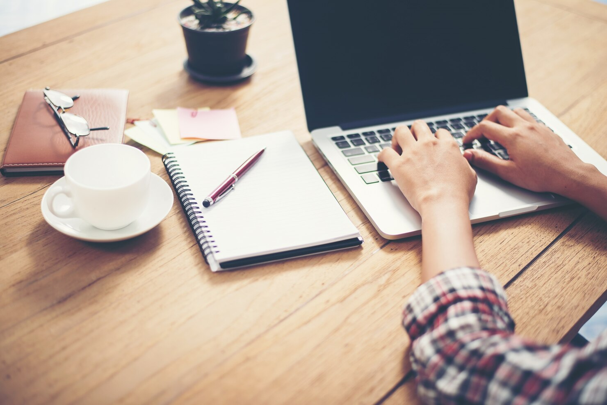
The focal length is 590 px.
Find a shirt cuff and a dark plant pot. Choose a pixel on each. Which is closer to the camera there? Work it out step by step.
Shirt cuff: at (461, 294), depth ~ 53.5 cm
Dark plant pot: at (216, 47), depth ~ 84.1 cm
Depths: 53.5 < 84.1
Closer: shirt cuff
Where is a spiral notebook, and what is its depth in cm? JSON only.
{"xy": [257, 202], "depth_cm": 65.4}
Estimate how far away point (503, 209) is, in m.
0.68
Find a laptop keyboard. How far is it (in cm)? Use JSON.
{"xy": [382, 139], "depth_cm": 76.0}
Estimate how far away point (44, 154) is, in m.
0.68
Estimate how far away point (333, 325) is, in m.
0.56
